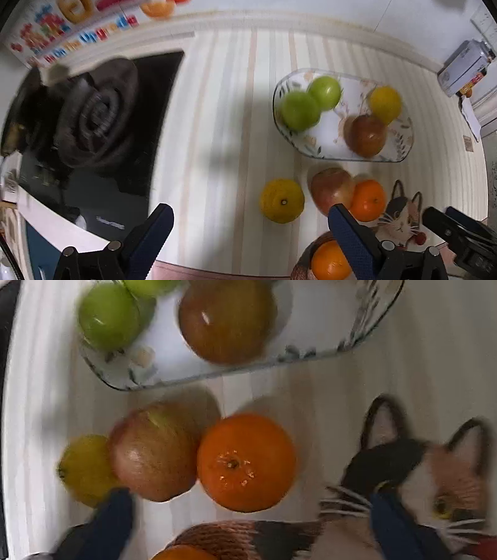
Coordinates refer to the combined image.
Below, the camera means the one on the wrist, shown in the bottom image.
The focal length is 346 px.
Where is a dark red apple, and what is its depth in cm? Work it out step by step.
Location: (229, 316)
Endpoints: (177, 312), (276, 320)
Size in pixels = √((276 − 177)² + (320 − 312)²) = 99 px
Physical size ≈ 6.2 cm
Distance = focal length × physical size ÷ size in pixels = 346 × 6.2 ÷ 99 = 21.7 cm
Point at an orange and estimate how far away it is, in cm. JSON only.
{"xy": [246, 461], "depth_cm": 19.3}
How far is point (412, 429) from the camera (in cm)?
20.9
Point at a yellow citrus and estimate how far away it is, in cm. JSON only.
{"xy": [87, 470], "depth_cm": 23.1}
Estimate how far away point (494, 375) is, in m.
0.194
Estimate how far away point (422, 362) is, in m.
0.214
